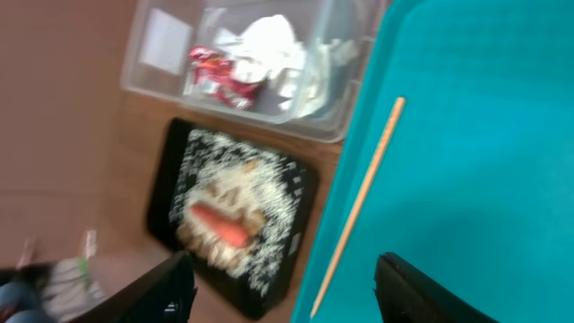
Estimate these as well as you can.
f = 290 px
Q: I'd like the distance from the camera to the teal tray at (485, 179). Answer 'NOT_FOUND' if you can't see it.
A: Around 23.4 cm.
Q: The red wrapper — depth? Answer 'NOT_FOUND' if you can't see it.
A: Around 39.5 cm.
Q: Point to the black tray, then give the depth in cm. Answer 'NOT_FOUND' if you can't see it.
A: (166, 179), 47.4 cm
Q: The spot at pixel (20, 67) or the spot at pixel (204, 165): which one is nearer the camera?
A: The spot at pixel (204, 165).
